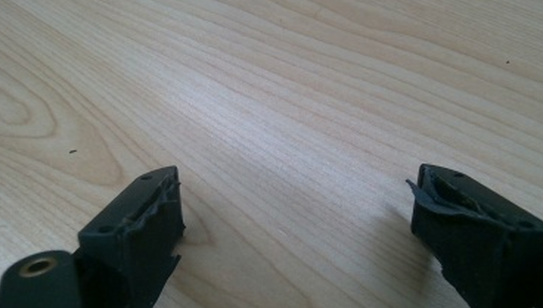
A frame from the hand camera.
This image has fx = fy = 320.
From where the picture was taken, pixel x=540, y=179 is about 4.5 in away.
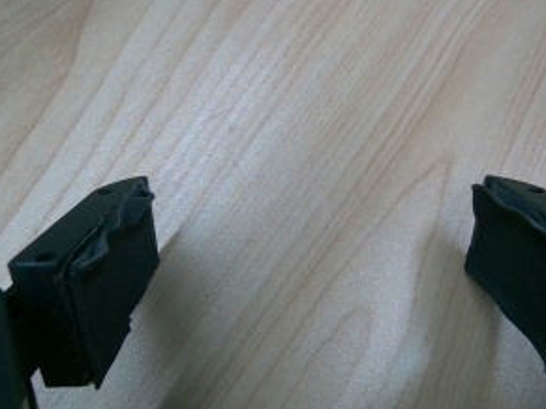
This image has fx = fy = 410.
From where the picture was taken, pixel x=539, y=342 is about 2.8 in away.
